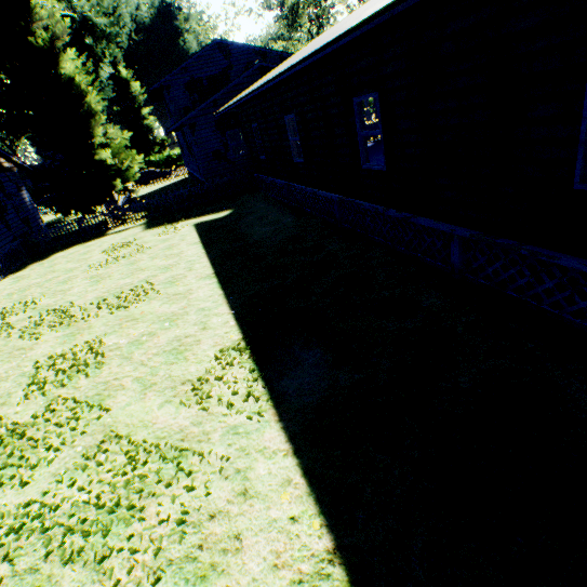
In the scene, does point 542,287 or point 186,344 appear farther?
point 186,344

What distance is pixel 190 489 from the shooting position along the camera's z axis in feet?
13.3

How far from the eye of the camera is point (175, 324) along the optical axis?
7.79 meters

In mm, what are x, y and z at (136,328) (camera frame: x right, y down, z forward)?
(-3741, 807, 8078)

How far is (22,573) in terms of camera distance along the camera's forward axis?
3.63m

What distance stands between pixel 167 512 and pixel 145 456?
39.1 inches

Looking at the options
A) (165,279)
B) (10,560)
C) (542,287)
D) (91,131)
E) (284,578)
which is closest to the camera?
(284,578)

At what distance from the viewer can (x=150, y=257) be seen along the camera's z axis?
1307 cm

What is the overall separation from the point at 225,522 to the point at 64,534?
74.4 inches

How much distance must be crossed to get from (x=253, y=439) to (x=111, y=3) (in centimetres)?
3600

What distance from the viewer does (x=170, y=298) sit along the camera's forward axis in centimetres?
916

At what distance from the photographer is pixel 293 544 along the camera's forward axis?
336 centimetres

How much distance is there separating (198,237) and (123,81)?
5277cm

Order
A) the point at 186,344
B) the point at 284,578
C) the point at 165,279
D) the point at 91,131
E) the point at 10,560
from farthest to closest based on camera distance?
the point at 91,131
the point at 165,279
the point at 186,344
the point at 10,560
the point at 284,578

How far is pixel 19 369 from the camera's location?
7.56 m

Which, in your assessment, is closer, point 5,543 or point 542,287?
point 5,543

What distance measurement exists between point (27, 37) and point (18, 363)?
19719 millimetres

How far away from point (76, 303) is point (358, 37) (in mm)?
10275

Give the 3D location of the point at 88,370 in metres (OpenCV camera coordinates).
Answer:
(-4.19, 1.55, 6.90)

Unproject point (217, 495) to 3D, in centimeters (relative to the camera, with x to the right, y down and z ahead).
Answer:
(-87, 228, 395)

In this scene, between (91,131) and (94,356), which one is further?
(91,131)

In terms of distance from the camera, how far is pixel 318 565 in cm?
317

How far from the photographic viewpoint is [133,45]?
59.0 metres
